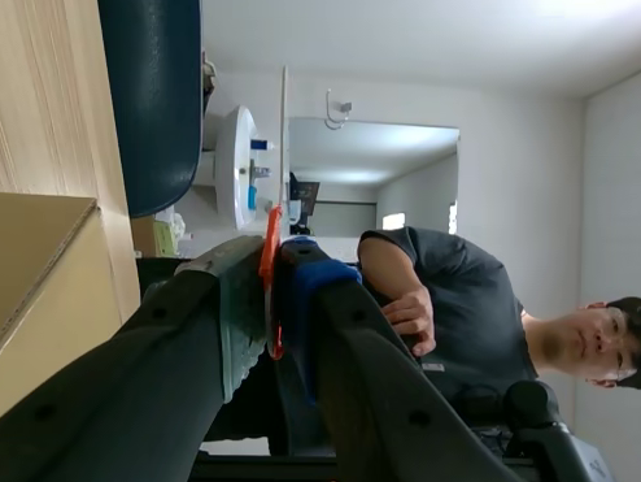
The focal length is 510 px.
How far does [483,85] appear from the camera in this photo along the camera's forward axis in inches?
107.06

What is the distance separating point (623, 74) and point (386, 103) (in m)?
1.177

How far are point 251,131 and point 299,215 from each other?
599mm

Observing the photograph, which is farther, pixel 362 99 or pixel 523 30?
pixel 362 99

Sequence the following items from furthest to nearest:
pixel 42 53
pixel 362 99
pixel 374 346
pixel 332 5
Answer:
pixel 362 99, pixel 332 5, pixel 42 53, pixel 374 346

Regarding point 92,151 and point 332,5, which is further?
point 332,5

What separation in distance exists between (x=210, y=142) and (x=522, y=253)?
1789mm

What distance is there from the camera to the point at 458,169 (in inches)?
109.35

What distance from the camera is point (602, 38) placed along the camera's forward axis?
213.6cm

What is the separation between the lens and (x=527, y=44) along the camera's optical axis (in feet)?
7.359

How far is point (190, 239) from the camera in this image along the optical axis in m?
2.596

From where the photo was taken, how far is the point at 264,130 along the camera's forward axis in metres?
2.739

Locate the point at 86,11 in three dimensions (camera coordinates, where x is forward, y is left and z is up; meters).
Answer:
(0.421, 0.195, 0.192)

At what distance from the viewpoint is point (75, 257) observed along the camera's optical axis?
179 millimetres

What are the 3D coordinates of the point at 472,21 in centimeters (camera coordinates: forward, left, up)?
(207.6, -62.7, 90.3)

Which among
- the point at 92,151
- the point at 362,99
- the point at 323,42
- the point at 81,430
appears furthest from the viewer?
the point at 362,99

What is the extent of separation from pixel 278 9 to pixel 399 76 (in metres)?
0.833

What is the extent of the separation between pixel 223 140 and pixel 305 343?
2.366 metres

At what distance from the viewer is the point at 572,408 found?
277.9 cm

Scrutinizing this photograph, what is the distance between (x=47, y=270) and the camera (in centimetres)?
15.9

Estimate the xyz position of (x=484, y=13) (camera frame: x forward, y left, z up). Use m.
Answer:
(2.002, -0.651, 0.902)

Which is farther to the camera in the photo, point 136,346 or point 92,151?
point 92,151

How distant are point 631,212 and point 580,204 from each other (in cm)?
38.3
